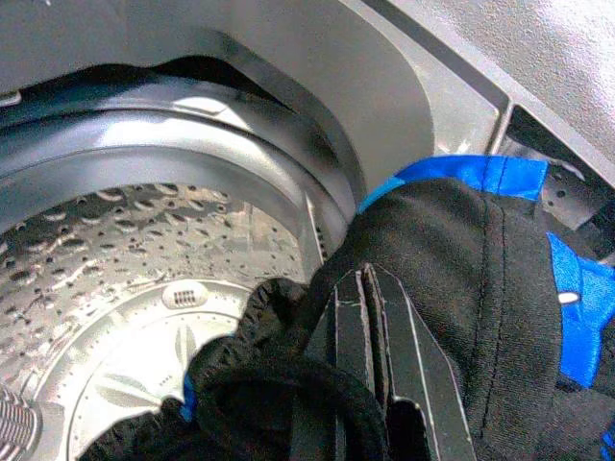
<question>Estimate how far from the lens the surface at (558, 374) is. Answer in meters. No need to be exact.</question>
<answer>0.10</answer>
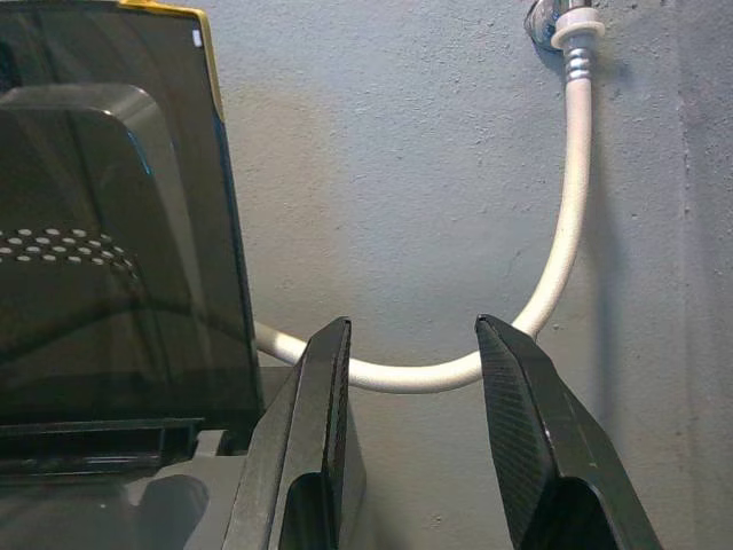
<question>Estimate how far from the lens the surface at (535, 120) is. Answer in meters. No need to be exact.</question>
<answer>0.40</answer>
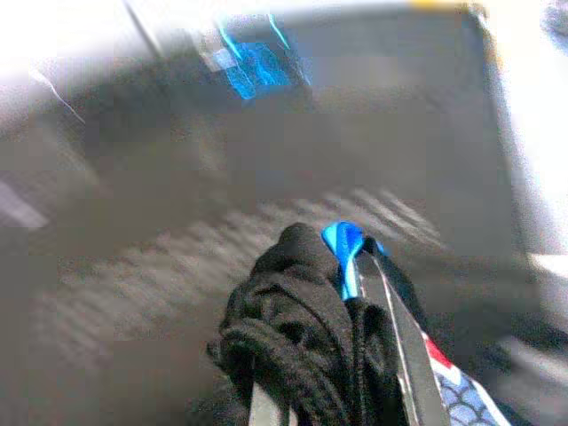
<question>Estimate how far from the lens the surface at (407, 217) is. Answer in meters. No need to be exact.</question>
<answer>0.24</answer>
